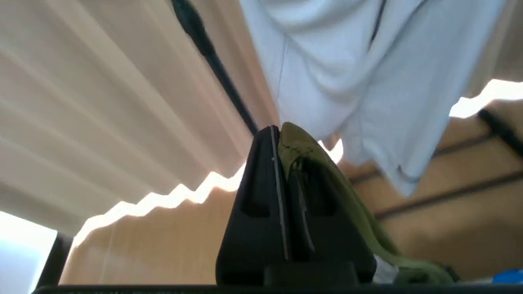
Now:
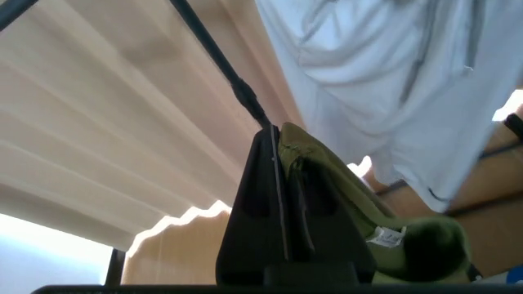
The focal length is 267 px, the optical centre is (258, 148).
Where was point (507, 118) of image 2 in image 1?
[479, 112]
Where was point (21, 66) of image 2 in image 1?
out of view
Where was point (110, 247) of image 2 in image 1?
[55, 231]
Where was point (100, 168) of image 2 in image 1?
[43, 132]
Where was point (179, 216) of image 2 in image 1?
[136, 202]
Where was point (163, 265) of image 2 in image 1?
[113, 255]
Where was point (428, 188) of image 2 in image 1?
[397, 165]
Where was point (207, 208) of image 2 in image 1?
[168, 193]
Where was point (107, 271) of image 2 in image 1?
[47, 258]
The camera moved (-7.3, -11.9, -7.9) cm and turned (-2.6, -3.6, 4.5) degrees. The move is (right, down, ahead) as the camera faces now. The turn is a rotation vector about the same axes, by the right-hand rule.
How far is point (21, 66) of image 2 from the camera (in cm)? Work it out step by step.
In image 1: out of view, so can't triangulate
Depth by eye ≈ 65.6 cm
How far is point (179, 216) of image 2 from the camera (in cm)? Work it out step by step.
In image 1: (136, 202)
Lens distortion: small
Without the rotation = (136, 202) rotated by (2.6, 3.6, -4.5) degrees = (161, 197)
Disparity in y = 197 - 216 = -19 px
Pixels from centre = 197 - 148 = 49 px
Depth = (focal length * move down - pixels from centre * move ahead) / disparity = (267 * (-11.9) - 49 * (-7.9)) / (-19) = (-3177.3 - (-387.1)) / (-19) = -2790.2 / (-19) = 146.9 cm
